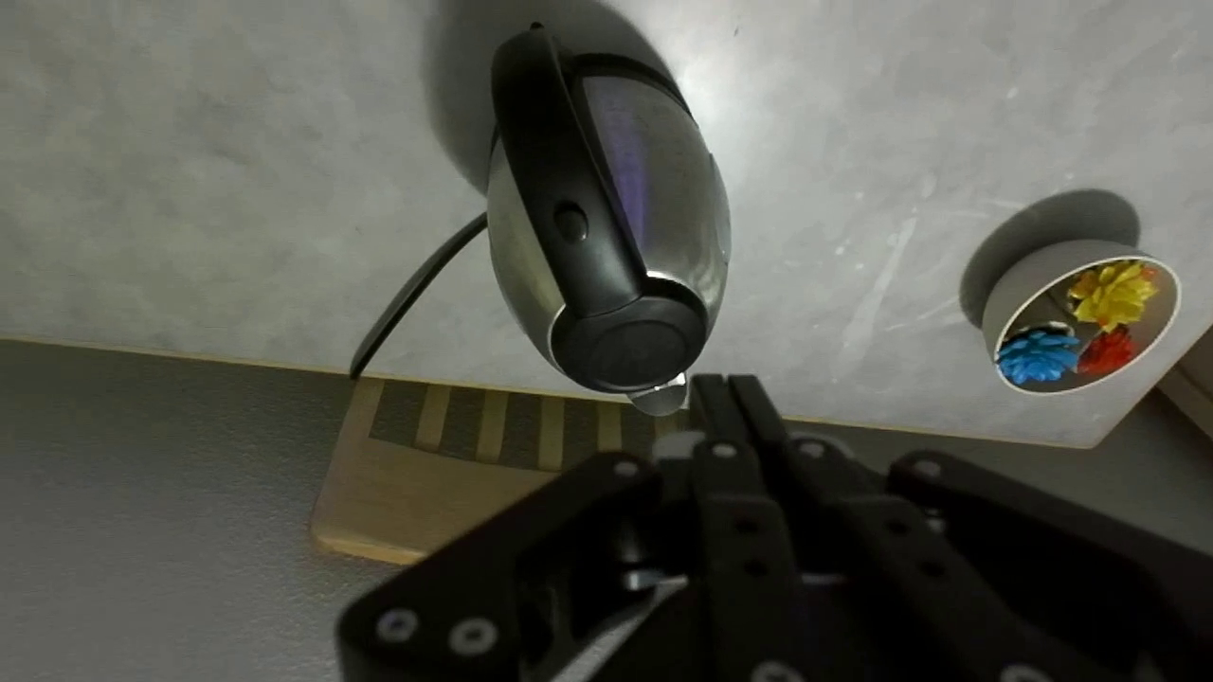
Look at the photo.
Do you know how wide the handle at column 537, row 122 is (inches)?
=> 1.4 in
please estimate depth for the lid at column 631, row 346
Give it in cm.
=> 36.0 cm
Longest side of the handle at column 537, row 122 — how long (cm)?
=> 13.8 cm
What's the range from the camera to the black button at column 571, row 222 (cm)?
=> 31.5 cm
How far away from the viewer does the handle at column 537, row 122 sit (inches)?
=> 12.1 in
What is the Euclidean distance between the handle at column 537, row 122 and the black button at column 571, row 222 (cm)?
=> 4.6 cm
